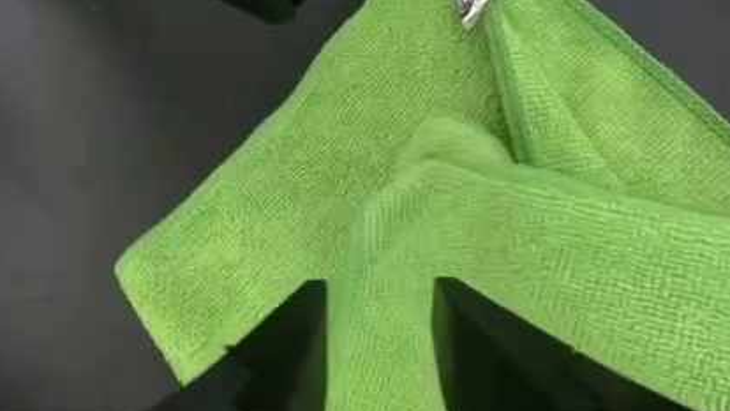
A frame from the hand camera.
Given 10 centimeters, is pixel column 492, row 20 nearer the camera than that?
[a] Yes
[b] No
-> b
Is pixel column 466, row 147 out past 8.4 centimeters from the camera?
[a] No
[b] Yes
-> b
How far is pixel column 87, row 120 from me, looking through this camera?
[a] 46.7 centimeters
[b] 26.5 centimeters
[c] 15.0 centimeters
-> b
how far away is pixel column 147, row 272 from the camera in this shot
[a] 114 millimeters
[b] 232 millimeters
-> b
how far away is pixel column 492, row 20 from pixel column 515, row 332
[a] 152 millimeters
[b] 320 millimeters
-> a
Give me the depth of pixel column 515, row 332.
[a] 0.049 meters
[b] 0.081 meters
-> b
